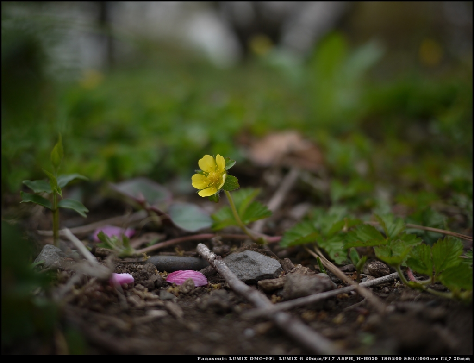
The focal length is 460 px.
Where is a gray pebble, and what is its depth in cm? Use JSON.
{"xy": [177, 263], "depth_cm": 19.6}
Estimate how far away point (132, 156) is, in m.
0.287
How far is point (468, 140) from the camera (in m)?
0.304
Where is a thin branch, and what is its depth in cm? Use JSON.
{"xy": [315, 298], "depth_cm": 16.3}
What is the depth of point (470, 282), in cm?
16.5
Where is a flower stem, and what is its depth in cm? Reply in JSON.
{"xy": [238, 217], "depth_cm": 20.4}
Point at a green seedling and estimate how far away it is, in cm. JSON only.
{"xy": [54, 190], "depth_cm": 18.5}
